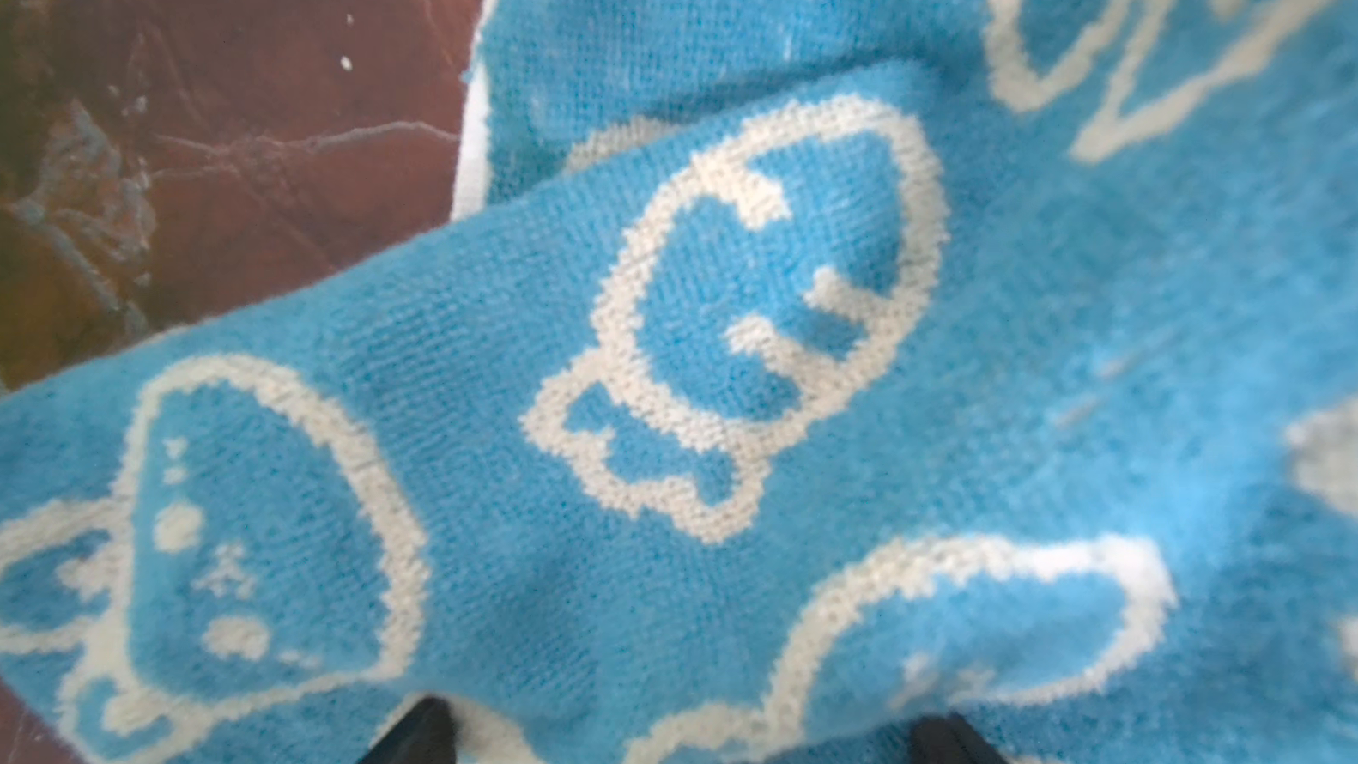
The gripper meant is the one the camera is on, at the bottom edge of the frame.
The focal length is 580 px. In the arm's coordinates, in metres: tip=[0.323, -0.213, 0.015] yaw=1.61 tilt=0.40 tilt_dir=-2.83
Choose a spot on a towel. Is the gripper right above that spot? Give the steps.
Towel: at (715, 416)
Going straight down, the gripper lands at: (677, 740)
Offset right in the image ~ 0.007 m
Offset up in the image ~ 0.050 m
Image right, in the arm's axes = (cos(yaw), sin(yaw)) = (cos(1.61), sin(1.61)) = (-0.039, 0.999)
Image up, in the arm's axes = (-sin(yaw), cos(yaw)) = (-0.999, -0.039)
Move = offset right * image right + offset up * image up = 0.007 * (-0.039, 0.999) + 0.050 * (-0.999, -0.039) = (-0.050, 0.005) m
New position = tip + move = (0.323, -0.213) + (-0.050, 0.005) = (0.273, -0.208) m
Length of the move = sqrt((-0.050)**2 + 0.005**2) = 0.050 m
Lined up (within 0.02 m)? 0.050 >= 0.02, so no
